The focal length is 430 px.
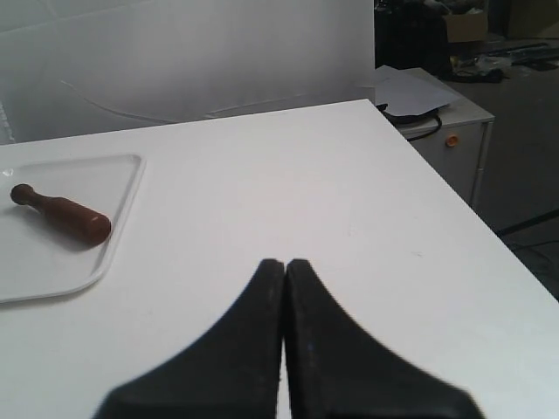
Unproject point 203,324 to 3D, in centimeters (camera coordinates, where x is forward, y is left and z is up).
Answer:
(34.5, 6.0, -10.5)

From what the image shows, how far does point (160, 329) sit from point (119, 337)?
0.03 metres

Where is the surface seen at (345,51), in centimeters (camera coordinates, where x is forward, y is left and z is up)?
(78.3, -12.1, 25.5)

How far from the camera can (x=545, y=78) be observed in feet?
9.56

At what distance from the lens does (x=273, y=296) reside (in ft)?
0.31

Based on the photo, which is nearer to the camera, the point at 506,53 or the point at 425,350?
the point at 425,350

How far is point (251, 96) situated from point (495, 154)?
1717mm

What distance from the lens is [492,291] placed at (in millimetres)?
354

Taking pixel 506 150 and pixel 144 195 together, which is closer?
pixel 144 195

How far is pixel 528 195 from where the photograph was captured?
70.57 inches

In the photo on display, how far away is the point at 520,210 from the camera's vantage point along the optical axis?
67.29 inches

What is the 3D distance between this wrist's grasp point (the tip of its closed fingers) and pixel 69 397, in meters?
0.25

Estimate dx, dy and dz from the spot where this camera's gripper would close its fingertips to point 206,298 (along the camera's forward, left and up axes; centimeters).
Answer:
(24.8, 6.3, -5.7)

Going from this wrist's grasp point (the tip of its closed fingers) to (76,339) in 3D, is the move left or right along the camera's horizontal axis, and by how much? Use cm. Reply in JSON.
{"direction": "left", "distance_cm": 16.1}

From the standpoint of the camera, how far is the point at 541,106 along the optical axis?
2534 millimetres

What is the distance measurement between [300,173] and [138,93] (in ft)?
1.26

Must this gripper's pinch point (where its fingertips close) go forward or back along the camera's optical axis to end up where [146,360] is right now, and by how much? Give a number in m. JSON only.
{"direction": "forward", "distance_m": 0.200}

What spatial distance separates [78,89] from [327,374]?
791 millimetres

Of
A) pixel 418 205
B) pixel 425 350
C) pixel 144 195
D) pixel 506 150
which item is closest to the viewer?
pixel 425 350

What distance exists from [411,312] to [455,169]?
84.4cm

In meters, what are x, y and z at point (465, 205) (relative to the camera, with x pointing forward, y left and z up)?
(0.454, -0.197, -0.014)

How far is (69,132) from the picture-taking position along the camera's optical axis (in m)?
0.78

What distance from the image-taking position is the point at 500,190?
72.41 inches

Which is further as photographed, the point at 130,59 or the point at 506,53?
the point at 506,53

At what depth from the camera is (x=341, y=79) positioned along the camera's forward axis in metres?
0.81

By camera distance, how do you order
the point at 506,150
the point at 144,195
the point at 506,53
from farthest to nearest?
the point at 506,53 > the point at 506,150 > the point at 144,195

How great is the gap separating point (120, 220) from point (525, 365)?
390mm
